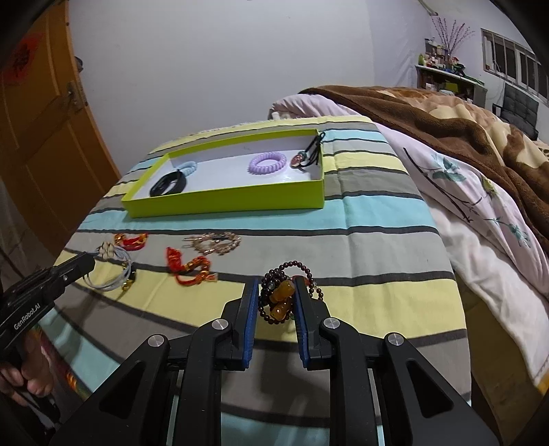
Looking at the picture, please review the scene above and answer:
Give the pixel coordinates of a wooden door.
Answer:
[37,144]

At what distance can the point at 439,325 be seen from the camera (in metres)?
0.104

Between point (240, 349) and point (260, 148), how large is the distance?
12.35 inches

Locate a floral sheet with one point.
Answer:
[480,213]

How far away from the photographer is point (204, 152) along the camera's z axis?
34.3 cm

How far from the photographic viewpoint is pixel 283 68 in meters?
1.122

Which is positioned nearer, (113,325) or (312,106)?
(113,325)

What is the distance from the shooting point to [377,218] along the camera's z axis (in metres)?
0.187

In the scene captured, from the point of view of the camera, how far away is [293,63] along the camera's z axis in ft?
3.649

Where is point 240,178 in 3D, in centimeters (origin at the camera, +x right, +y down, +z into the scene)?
(-4.5, -7.1, 28.2)

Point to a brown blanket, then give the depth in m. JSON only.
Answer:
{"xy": [429, 117], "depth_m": 0.423}

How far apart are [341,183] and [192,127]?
1.304 metres

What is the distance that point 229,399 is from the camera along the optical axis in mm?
102

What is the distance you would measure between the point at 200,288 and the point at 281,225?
97mm

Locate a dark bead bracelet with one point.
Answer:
(279, 298)

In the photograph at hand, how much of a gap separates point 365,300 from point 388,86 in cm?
214.4

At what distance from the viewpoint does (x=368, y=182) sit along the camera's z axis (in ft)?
0.739

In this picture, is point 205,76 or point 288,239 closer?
point 288,239

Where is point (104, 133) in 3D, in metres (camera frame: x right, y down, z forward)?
(-1.123, -0.642, 0.952)

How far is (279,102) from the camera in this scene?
0.686 m
